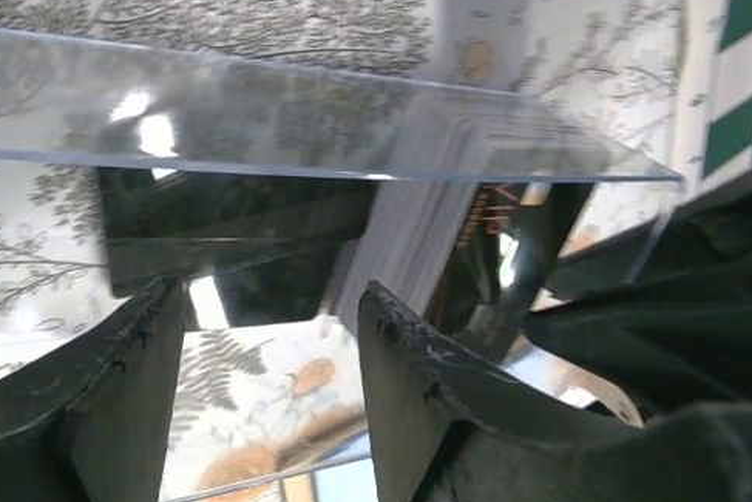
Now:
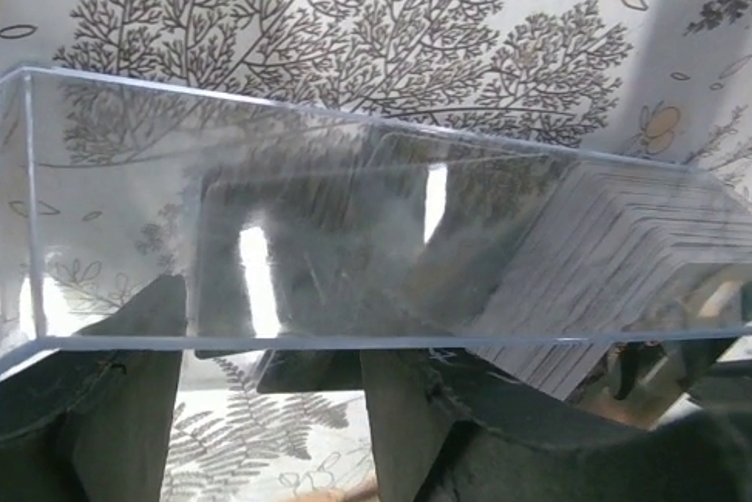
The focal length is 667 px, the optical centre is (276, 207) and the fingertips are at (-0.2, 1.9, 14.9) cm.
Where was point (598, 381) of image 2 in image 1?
[467, 287]
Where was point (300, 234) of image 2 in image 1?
[178, 176]
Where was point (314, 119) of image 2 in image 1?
[170, 64]
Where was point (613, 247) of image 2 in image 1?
[468, 170]
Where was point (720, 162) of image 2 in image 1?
[541, 90]
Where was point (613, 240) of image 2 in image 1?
[466, 163]
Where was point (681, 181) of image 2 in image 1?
[505, 105]
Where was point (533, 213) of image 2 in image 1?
[386, 142]
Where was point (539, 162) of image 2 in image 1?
[378, 92]
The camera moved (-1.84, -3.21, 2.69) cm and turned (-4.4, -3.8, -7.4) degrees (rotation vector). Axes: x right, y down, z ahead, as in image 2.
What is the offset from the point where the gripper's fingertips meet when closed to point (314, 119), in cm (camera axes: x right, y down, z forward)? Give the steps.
Match in image 1: (170, 64)
Lens distortion: small
With the camera's turn undone = (170, 64) rotated by (4.4, 3.8, 7.4) degrees = (236, 1)
Shift in y = 1 − 119 = -118 px
Pixels from centre = 1 − 207 = -206 px
Depth = (focal length × move down − pixels from centre × move ahead) / shift = (667 × (-3.21) − (-206) × 2.69) / (-118) = (-2141.07 − (-554.14)) / (-118) = -1586.93 / (-118) = 13.4 cm
Right of the camera = (x − centre x) × depth / focal length = (314 − 276) × 13.4 / 667 = 0.8 cm
Down from the camera = (y − centre y) × depth / focal length = (119 − 207) × 13.4 / 667 = -1.8 cm
From the fingertips = (right, down, depth) − fingertips = (0.8, -1.8, 13.4) − (-0.2, 1.9, 14.9) = (1.0, -3.7, -1.5) cm
Would the fingertips close on that exact spot? no
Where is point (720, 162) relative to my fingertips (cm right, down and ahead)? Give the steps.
Match in image 1: (541, 90)
Lens distortion: small
With the camera's turn undone = (541, 90) rotated by (4.4, 3.8, 7.4) degrees = (615, 72)
Shift in x = 615 − 720 = -105 px
Pixels from centre = 615 − 276 = 339 px
Depth = (focal length × move right − pixels from centre × move ahead) / shift = (667 × (-1.84) − 339 × 2.69) / (-105) = (-1227.28 − 911.91) / (-105) = -2139.19 / (-105) = 20.4 cm
Right of the camera ≈ 13.8 cm
Down from the camera ≈ -1.4 cm
From the fingertips = (right, down, depth) − fingertips = (13.8, -1.4, 20.4) − (-0.2, 1.9, 14.9) = (14.0, -3.3, 5.5) cm
Would the fingertips close on that exact spot? no
